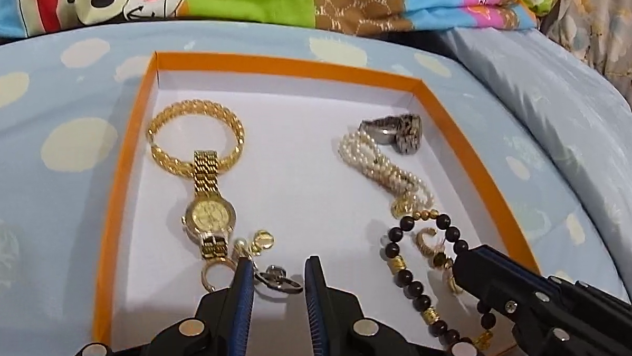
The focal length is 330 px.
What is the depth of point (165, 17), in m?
0.299
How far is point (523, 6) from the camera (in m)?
0.565
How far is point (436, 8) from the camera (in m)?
0.389
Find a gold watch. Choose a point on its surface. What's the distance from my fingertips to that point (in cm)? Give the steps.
Where the fingertips would meet: pixel (276, 266), depth ~ 13.1 cm
Gold watch: pixel (208, 221), depth ~ 14.2 cm
Forward = object depth - fingertip depth = 14.2 - 13.1 = 1.1 cm
Right of the fingertips ~ -3.0 cm
Down from the fingertips ~ -1.7 cm
Total distance = sqrt(forward**2 + right**2 + down**2) = sqrt(1.1**2 + (-3.0)**2 + (-1.7)**2) = 3.6 cm
